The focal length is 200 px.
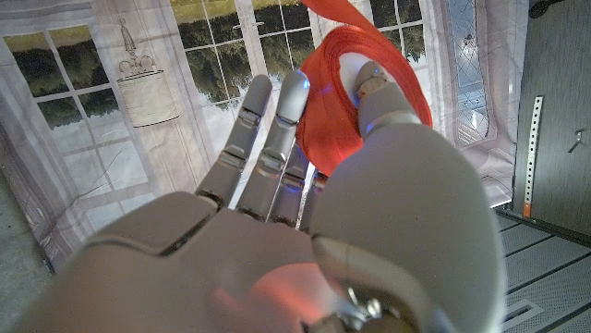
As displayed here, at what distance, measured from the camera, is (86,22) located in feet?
1.568

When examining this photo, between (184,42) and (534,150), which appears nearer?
(184,42)

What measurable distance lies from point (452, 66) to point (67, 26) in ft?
3.469

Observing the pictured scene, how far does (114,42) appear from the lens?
49.4 cm

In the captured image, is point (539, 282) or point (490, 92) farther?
point (539, 282)

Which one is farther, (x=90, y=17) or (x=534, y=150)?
(x=534, y=150)

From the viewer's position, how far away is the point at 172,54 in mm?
520

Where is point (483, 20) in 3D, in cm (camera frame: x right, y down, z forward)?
(61.9, -47.5, 69.0)

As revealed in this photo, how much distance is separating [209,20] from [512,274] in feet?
6.658

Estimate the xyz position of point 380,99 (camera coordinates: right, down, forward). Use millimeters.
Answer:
(36, -30, 90)

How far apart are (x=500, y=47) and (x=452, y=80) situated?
22.0cm

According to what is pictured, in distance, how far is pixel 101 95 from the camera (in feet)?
1.676

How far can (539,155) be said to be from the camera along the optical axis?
4.911 feet

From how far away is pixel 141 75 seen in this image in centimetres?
51.5

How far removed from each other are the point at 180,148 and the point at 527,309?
1.836 meters

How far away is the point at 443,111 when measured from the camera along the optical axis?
69.7 cm

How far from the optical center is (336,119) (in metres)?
0.106
